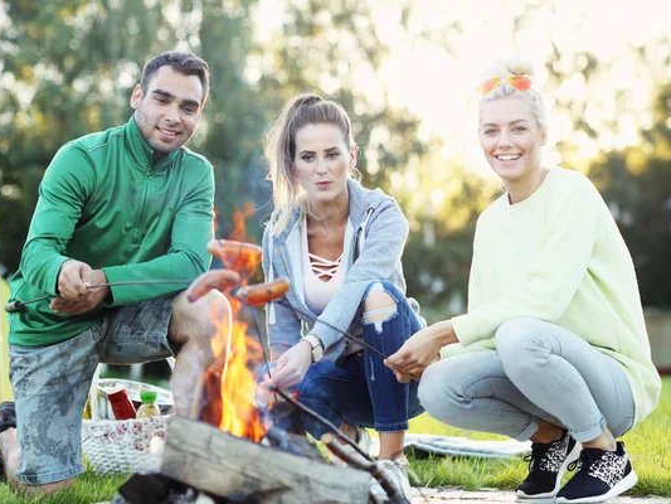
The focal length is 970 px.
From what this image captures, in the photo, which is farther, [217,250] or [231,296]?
[231,296]

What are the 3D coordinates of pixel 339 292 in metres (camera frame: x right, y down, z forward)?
(0.01, 0.14, 3.31)

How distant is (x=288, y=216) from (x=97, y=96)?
12.2 meters

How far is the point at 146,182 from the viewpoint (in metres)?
3.45

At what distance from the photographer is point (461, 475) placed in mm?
3529

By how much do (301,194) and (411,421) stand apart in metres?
2.80

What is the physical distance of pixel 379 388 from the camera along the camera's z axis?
3.27 m

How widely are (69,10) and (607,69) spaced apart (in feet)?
45.2

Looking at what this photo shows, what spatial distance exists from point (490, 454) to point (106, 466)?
5.11 ft

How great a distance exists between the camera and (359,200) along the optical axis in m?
3.65

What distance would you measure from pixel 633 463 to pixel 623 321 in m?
0.84

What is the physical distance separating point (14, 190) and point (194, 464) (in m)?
15.8

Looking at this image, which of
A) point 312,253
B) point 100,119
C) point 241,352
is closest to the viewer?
point 241,352

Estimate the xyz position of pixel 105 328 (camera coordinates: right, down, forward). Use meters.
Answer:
(-0.82, 0.27, 3.44)

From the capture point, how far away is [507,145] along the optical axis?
320cm

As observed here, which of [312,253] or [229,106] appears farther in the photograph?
[229,106]

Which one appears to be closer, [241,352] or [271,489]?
[271,489]

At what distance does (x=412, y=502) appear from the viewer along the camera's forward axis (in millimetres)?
3013

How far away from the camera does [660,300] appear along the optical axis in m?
22.3

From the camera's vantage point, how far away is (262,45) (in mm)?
18390

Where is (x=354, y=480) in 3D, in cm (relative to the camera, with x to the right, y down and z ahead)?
(5, 55, 233)

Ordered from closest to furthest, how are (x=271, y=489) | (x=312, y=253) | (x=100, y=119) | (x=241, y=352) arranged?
(x=271, y=489)
(x=241, y=352)
(x=312, y=253)
(x=100, y=119)

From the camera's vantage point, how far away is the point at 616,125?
24.5 m
